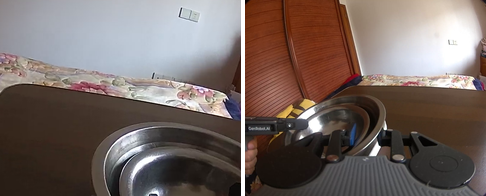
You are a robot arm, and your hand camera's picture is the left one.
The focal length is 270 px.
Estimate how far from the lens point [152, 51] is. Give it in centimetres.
I'd estimate 220.4 centimetres.
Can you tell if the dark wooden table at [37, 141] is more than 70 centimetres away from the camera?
no
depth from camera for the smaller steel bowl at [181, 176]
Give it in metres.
Roughly 0.217 metres from the viewpoint.
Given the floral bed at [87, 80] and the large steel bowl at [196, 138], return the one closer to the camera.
Looks like the large steel bowl.
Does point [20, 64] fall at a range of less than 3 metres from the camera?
yes
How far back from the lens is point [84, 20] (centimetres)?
It's about 206.1 centimetres away.
